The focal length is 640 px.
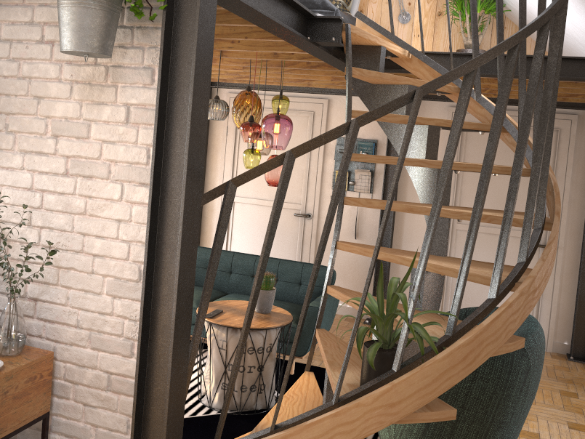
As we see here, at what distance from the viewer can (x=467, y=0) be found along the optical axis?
5.64 meters

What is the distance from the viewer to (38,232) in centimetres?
247

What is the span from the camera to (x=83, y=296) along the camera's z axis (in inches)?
95.8

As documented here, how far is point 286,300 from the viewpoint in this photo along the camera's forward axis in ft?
18.6

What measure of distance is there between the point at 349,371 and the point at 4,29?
1.98 metres

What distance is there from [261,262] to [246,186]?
16.2ft

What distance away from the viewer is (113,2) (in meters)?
2.07

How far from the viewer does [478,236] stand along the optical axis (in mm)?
6550

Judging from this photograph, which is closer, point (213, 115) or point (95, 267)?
point (95, 267)

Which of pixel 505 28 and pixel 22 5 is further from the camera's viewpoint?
pixel 505 28

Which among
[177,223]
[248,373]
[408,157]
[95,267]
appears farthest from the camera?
[248,373]

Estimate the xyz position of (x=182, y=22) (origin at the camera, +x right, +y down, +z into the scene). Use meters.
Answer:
(-0.38, -0.68, 2.16)

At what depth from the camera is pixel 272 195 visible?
7.18m

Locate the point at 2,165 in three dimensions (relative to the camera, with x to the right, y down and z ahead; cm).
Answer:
(-115, -21, 250)

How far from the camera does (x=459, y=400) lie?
3.40 meters

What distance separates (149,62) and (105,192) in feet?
1.67

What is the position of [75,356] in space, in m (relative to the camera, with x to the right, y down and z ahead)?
(-0.83, 0.52, 2.47)

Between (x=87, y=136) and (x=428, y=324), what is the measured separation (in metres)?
1.51

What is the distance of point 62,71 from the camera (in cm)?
238

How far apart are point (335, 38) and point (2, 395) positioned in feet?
7.48

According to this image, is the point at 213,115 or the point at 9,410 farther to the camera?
the point at 213,115

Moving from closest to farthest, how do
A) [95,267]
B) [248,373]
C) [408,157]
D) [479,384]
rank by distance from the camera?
[95,267] < [479,384] < [408,157] < [248,373]

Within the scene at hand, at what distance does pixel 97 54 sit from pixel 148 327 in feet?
3.16
